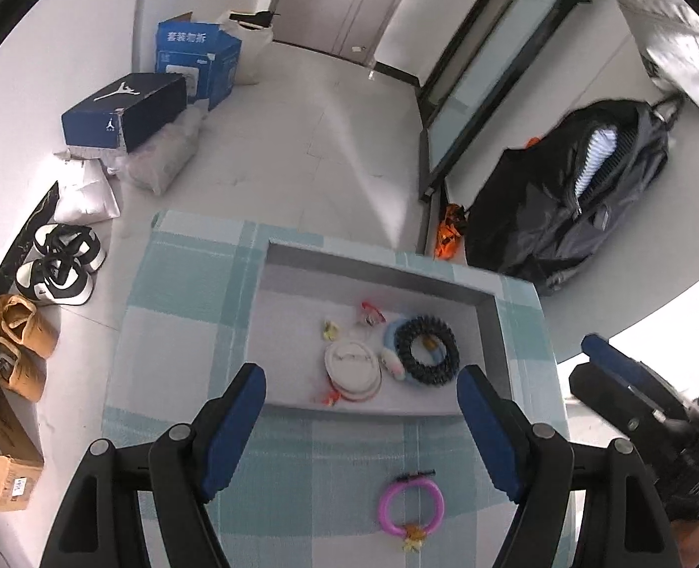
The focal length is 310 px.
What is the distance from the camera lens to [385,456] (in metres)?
0.199

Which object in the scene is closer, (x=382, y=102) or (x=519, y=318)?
(x=519, y=318)

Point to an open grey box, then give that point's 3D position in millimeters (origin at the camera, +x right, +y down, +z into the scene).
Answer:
[380, 409], at (23, 93, 215)

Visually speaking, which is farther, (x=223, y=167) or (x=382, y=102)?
(x=382, y=102)

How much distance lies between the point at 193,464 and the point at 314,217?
0.864 metres

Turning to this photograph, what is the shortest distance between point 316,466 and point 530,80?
102.7 cm

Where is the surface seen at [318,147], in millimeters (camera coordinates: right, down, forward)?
(-121, -517, 1080)

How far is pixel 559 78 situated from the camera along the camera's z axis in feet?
1.747

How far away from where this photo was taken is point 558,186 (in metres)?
0.336

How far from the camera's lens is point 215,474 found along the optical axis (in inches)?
2.43

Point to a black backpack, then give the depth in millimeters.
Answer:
(584, 192), 358 millimeters

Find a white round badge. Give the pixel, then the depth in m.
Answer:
(353, 369), 0.220 m

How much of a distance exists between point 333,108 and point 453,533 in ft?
5.048

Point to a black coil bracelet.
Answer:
(410, 367)

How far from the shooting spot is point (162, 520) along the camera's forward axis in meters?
0.040

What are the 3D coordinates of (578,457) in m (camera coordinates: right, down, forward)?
(0.062, 0.047, 0.056)

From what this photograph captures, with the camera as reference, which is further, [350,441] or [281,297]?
[281,297]

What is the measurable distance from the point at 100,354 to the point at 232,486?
567 millimetres

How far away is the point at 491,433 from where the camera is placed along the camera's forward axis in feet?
0.247

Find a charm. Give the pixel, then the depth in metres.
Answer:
(383, 506), 0.169 metres

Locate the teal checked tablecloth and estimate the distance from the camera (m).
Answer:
[186,327], 0.197 m

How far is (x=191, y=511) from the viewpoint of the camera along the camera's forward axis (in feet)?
0.145

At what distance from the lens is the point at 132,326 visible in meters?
0.179
